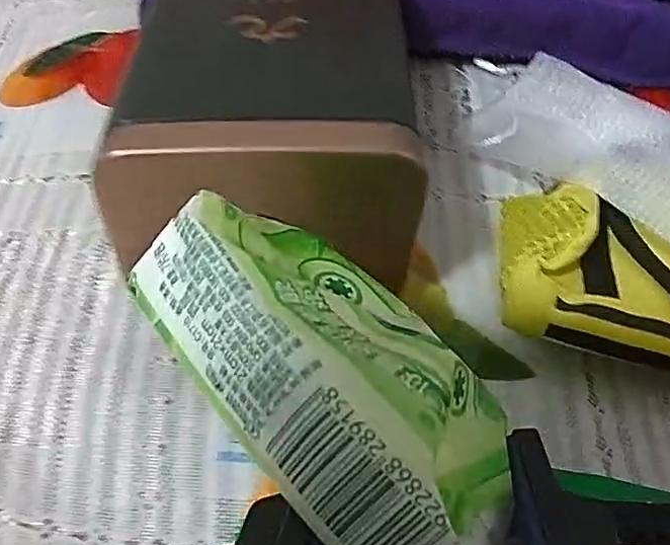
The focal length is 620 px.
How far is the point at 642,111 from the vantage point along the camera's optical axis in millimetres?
222

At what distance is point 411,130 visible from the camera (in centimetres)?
14.2

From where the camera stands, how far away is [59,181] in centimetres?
20.7

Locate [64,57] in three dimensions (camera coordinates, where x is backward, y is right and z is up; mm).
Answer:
(-250, -125, 96)

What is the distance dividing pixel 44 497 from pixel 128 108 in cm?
10.0

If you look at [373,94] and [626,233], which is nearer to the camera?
[373,94]

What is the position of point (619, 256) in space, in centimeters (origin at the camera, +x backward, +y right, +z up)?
(-17.9, 8.8, 0.5)

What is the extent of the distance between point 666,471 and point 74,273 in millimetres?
189

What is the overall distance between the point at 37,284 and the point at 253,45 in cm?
9.9

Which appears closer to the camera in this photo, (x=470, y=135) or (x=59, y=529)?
(x=59, y=529)

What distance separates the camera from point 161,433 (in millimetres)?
157

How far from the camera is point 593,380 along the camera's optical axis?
172mm

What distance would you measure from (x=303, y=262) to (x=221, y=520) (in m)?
0.076

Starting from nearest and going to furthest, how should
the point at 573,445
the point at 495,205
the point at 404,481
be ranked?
the point at 404,481, the point at 573,445, the point at 495,205

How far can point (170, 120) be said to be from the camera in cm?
13.8

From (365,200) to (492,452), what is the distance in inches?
2.76

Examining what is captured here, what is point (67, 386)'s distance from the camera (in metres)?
0.163

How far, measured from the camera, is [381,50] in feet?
0.516

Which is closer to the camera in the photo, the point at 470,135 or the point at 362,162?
the point at 362,162

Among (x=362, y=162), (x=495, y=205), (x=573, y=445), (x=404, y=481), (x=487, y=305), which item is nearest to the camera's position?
(x=404, y=481)

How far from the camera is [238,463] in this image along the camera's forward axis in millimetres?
154

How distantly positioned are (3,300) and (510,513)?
0.161m

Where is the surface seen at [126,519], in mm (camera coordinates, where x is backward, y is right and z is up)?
(-142, -54, -61)
